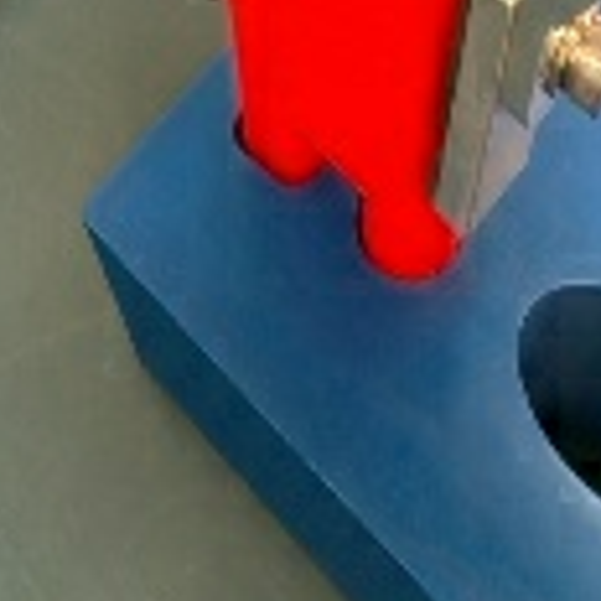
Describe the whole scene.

A thick blue block with a dark rounded opening sits on a plain greyish surface. A bright red piece with two rounded lobes at its lower end is set into notches in the block. Behind it are some grey, angular parts, and a shiny, gold-coloured object is partly visible at the top right.

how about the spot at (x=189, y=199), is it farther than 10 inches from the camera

No.

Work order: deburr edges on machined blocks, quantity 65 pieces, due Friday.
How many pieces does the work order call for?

65 pieces

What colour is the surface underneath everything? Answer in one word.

Grey

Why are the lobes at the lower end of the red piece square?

They aren't square; they're rounded.

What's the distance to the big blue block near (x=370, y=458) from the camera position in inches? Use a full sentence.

The big blue block near (x=370, y=458) lies at roughly 5.8 inches from the camera.

